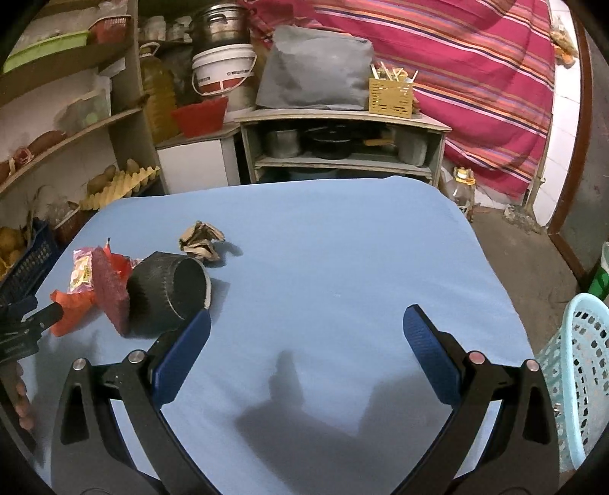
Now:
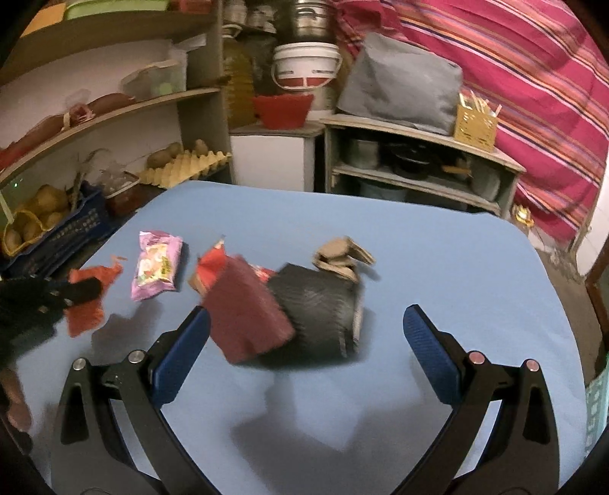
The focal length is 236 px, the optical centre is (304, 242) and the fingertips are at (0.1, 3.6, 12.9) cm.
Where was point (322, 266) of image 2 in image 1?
[185, 250]
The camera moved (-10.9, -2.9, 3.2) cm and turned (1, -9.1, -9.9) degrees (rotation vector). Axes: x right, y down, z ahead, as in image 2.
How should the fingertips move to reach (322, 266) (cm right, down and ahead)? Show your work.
Same point in image 1: (185, 250)
Lens distortion: too large to triangulate
Estimated depth: about 21.9 cm
Right of the camera = (x - centre x) * depth / focal length = (322 - 304) * 21.9 / 236 = 1.7 cm
Down from the camera = (y - centre y) * depth / focal length = (266 - 242) * 21.9 / 236 = 2.2 cm
Offset = (right, down, depth) - fingertips = (1.7, 2.2, 21.9) - (0.1, 3.6, 12.9) = (1.6, -1.4, 9.0) cm
Between the fingers? no
